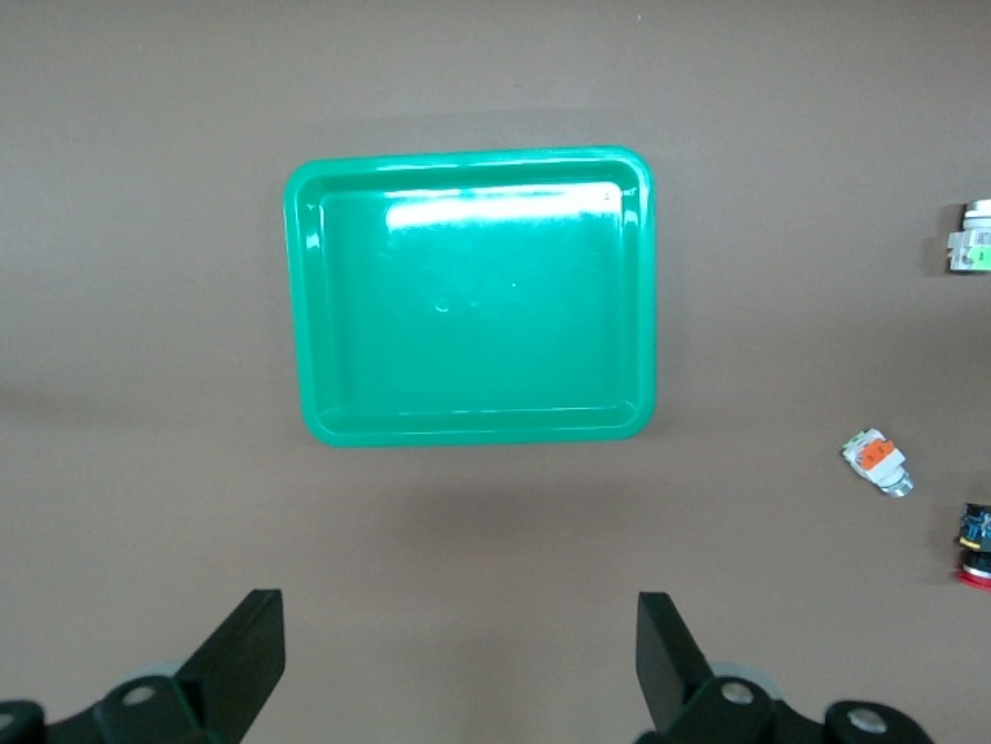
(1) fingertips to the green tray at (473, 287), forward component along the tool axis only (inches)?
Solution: 16.5 inches
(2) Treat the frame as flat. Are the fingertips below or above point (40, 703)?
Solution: above
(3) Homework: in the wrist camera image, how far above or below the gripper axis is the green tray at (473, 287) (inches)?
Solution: 4.4 inches up
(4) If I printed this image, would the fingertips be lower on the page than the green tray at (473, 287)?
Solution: yes
